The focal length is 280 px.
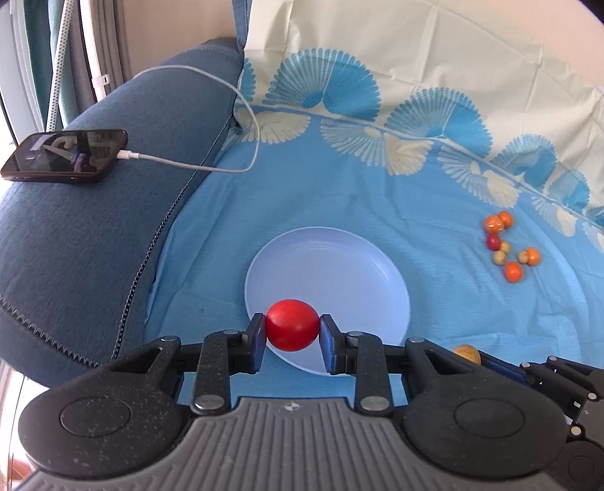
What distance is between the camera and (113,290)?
233mm

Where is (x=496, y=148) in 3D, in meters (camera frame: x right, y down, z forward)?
(0.487, -0.252, 0.513)

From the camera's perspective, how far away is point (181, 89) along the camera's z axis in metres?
0.359

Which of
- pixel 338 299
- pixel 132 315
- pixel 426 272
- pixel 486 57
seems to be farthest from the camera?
pixel 486 57

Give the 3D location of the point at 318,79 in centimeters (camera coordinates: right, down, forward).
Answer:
(5.3, -37.6, 52.7)

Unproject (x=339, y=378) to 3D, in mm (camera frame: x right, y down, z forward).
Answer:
(47, 133, 274)

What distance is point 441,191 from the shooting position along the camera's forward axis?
0.505m

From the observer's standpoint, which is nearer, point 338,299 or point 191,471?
point 191,471

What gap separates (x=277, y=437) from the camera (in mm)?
47

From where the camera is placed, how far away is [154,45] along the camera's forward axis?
24.98 inches

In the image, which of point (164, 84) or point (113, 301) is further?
point (164, 84)

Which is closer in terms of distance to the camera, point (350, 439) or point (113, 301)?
point (350, 439)

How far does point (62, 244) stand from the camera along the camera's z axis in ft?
0.585

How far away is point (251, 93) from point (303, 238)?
0.374 meters

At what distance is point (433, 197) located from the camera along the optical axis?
49.0 cm

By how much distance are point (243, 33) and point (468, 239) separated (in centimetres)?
63.9

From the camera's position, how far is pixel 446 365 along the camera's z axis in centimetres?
7.5

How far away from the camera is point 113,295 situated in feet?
0.760

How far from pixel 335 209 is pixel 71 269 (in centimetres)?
36.1

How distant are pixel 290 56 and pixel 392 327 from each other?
54.8 cm

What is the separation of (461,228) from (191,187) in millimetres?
470

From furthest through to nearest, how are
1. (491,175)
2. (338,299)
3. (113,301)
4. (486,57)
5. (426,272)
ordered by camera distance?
(491,175), (486,57), (426,272), (338,299), (113,301)
